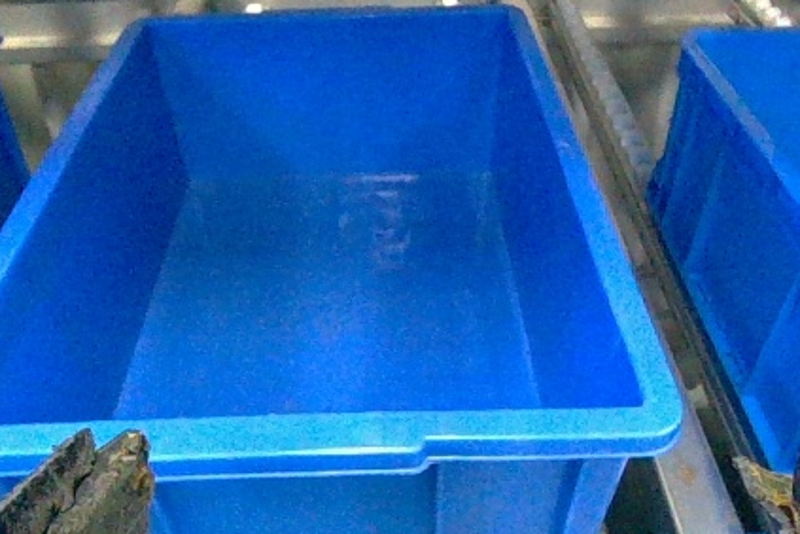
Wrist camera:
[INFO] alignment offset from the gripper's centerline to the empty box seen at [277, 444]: Left: 0.063 metres and down: 0.141 metres.
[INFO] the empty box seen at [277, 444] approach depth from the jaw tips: 0.162 metres.
